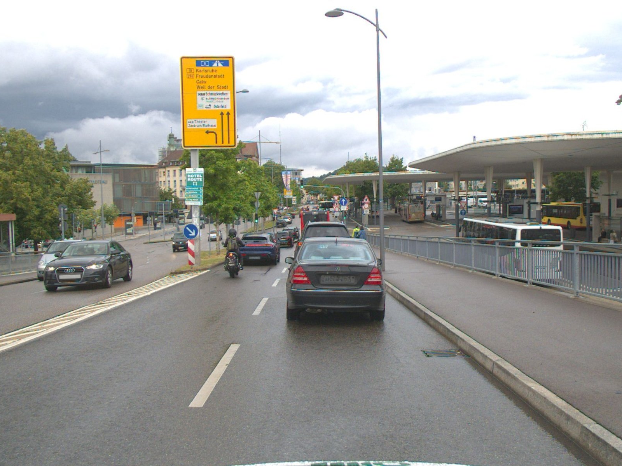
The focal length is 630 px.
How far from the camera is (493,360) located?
692 cm

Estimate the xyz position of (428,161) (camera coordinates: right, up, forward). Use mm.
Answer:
(10301, 5938, 54501)

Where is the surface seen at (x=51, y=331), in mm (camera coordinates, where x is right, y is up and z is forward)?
(-3914, -1422, 9596)

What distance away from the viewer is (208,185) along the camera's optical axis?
120 feet

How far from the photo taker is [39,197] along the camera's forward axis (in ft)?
176

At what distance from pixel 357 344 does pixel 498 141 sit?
3057 cm

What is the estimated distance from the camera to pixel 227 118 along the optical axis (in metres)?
26.7

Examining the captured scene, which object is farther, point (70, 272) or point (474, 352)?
point (70, 272)

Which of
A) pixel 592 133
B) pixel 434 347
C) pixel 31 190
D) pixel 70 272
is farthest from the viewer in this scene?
pixel 31 190

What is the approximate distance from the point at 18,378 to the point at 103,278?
13249 mm

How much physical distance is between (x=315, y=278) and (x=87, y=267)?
1178 centimetres

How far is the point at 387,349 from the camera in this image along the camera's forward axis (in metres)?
8.09

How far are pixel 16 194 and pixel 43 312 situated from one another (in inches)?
1711

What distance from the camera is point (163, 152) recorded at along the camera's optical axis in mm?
26443

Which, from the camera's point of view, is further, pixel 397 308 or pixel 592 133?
pixel 592 133

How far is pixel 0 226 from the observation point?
53.7 meters

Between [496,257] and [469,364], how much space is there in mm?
9866

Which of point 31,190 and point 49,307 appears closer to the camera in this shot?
point 49,307

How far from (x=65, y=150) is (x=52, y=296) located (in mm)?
50319

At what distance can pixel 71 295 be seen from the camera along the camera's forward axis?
17.3m

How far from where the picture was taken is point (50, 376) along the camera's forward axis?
6.76m

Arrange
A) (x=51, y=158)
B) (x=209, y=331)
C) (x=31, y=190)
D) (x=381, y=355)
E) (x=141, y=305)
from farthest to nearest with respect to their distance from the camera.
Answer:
(x=51, y=158)
(x=31, y=190)
(x=141, y=305)
(x=209, y=331)
(x=381, y=355)

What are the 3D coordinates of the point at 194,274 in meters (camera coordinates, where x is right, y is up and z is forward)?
(-4.15, -1.42, 22.50)
